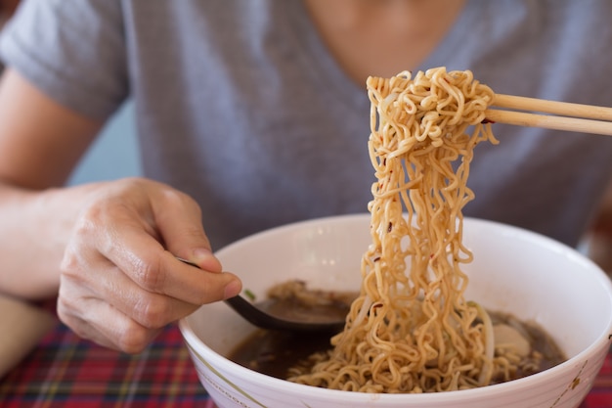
- Estimate, in the real 3D scene, the distance from the noodles at (415, 247) to the metal spoon at (289, 315). [inches]
= 3.0
- I'd like the distance from the camera to the metal spoon at (289, 315). [inches]
= 18.8
